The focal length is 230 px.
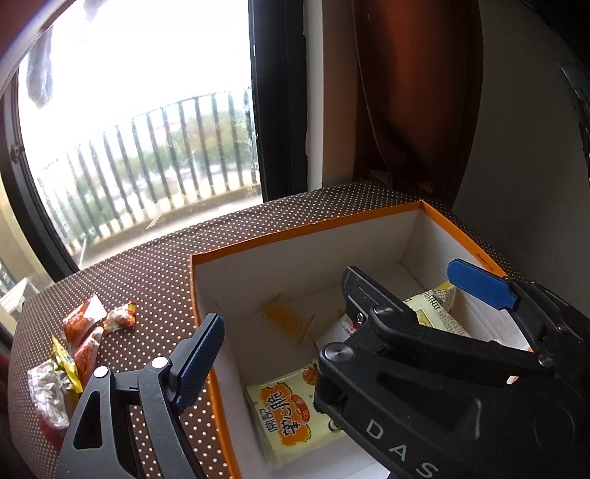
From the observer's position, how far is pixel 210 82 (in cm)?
39.5

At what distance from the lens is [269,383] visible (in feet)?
0.678

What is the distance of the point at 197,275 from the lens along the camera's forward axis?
0.208m

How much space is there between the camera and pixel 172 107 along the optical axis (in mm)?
396

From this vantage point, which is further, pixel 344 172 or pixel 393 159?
pixel 344 172

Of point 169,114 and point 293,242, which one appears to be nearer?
point 293,242

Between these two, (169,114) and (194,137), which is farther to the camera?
(194,137)

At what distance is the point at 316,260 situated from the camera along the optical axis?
25.6 cm

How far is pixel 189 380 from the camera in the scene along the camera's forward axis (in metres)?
0.070

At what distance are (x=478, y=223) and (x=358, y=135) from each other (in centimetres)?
61.6

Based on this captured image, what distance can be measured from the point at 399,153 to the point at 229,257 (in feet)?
1.411

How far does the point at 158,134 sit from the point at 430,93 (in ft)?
2.019

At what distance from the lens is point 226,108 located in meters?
0.461

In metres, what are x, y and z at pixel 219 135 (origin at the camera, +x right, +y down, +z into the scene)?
(-0.202, -0.320, 0.506)

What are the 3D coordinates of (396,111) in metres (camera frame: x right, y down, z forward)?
(0.201, -0.301, 0.361)

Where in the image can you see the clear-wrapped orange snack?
(284, 317)

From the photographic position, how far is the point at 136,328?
0.264m

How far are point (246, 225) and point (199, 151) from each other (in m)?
0.278
